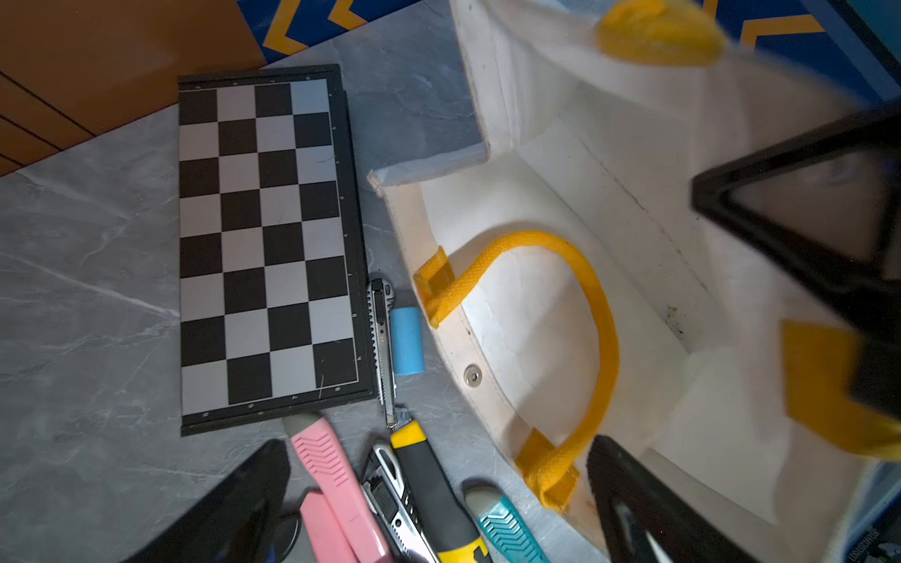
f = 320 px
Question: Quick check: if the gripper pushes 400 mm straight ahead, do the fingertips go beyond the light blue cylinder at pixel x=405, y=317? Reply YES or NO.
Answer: YES.

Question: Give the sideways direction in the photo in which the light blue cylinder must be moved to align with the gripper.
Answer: Right.

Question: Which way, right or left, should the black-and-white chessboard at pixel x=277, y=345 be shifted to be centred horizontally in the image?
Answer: Right.

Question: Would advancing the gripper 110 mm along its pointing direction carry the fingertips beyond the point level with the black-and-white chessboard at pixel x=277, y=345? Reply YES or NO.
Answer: NO.

